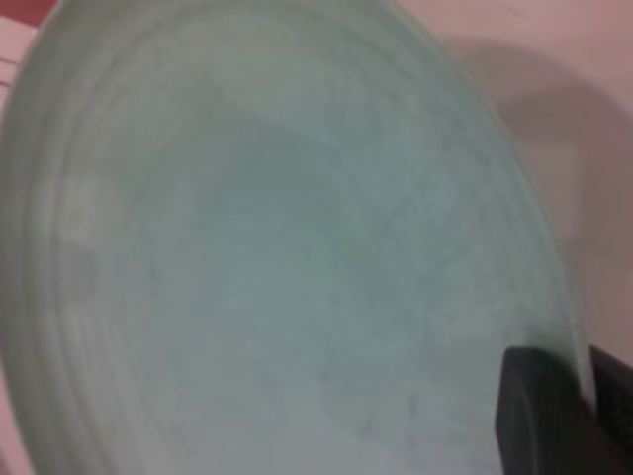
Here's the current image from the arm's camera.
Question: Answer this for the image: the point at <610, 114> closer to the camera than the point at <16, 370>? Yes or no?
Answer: Yes.

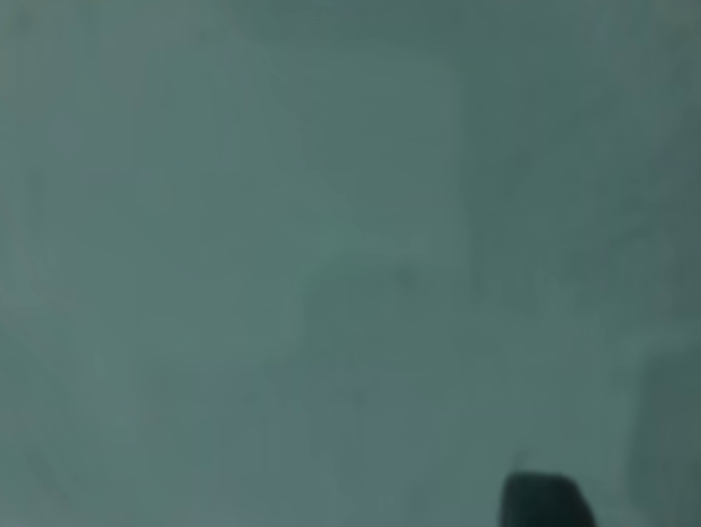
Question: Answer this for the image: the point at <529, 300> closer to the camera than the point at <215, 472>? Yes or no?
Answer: Yes.

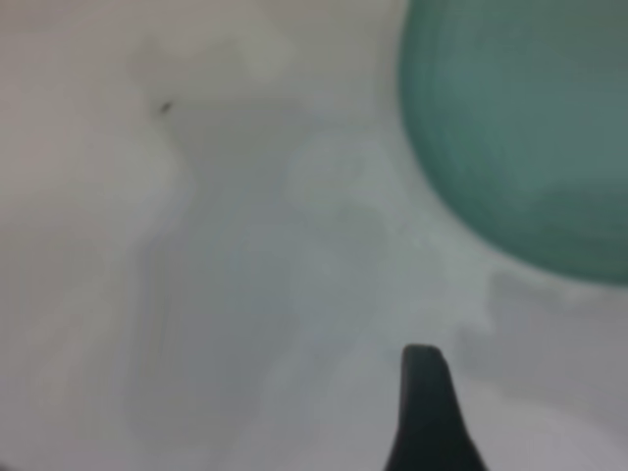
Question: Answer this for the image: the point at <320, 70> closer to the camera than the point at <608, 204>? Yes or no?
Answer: No.

